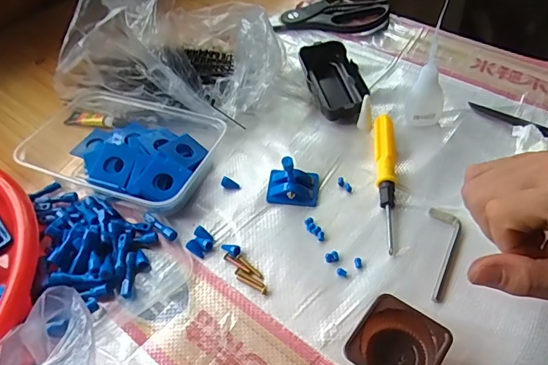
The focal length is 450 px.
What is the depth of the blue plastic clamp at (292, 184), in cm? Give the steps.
Edge pixels: (267, 185), (319, 185)
Actual size parallel to the image plane ~ 4.6 cm
Size in the image = 319 - 267 = 52 px
Distance = focal length * actual size / size in the image = 450 * 4.6 / 52 = 39.8 cm
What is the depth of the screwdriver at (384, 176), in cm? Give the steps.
Edge pixels: (382, 114), (392, 255)
Actual size parallel to the image plane ~ 12.3 cm
Size in the image = sqrt((392 - 382)**2 + (255 - 114)**2) = 141 px
Distance = focal length * actual size / size in the image = 450 * 12.3 / 141 = 39.3 cm
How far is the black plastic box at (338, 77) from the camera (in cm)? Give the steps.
Edge pixels: (316, 43), (354, 122)
Actual size parallel to the image plane ~ 9.2 cm
Size in the image = sqrt((354 - 316)**2 + (122 - 43)**2) = 88 px
Distance = focal length * actual size / size in the image = 450 * 9.2 / 88 = 47.0 cm
